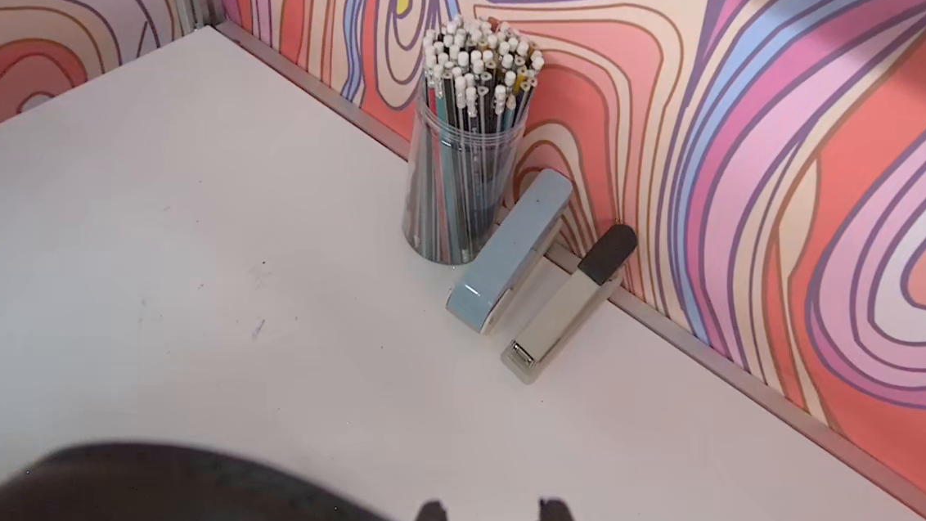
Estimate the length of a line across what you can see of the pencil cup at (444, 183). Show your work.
True size ≈ 7.7 cm
Endpoints: (409, 177), (503, 194)
Size in the image = √((503 - 409)² + (194 - 177)²) = 96 px
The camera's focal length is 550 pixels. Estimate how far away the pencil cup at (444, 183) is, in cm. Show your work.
Distance = focal length × true size / size in the image = 550 × 7.7 / 96 = 44.1 cm
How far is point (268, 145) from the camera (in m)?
0.53
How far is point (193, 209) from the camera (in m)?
0.47
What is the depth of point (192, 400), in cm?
38.4
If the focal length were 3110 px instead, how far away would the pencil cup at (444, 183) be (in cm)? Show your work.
Distance = focal length × true size / size in the image = 3110 × 7.7 / 96 = 249.4 cm
